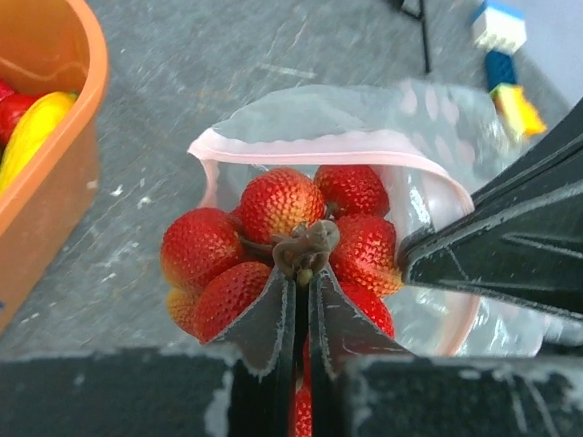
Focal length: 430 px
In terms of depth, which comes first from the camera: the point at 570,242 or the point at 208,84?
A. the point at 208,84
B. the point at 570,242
B.

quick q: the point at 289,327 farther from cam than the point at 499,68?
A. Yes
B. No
B.

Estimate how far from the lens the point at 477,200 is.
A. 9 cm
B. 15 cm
B.

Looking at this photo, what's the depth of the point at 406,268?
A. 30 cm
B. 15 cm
B.

